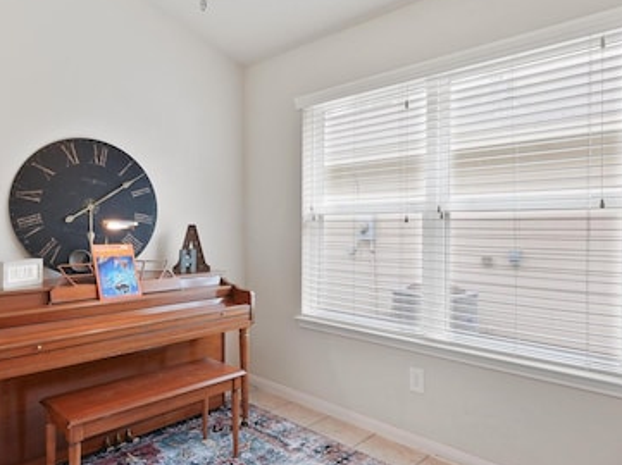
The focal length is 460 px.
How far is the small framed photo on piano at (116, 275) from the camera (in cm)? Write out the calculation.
Opposite edges: (108, 243), (118, 299)
Real size: about 30.2 cm
Size in the image = sqrt((118 - 108)^2 + (299 - 243)^2) = 57 px
Depth = focal length * real size / size in the image = 460 * 30.2 / 57 = 243.7 cm
